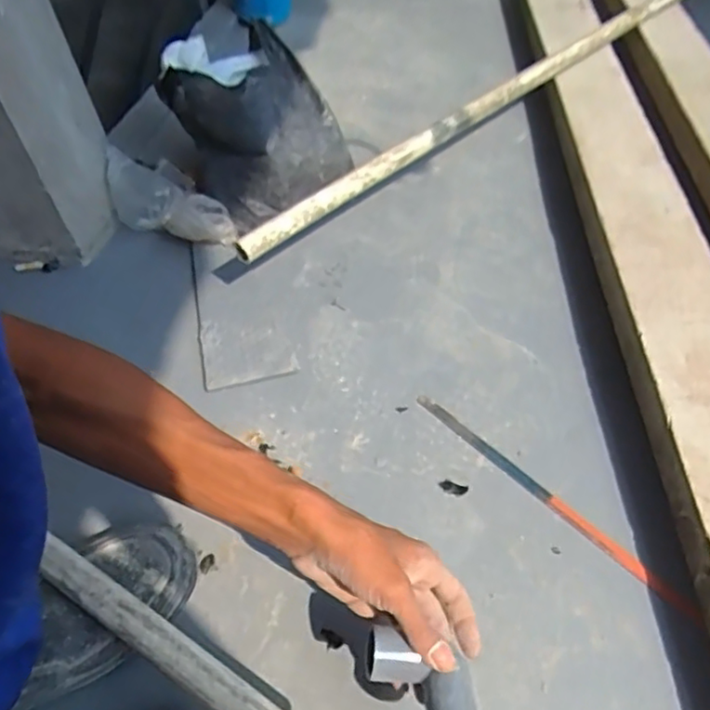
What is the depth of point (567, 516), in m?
0.551
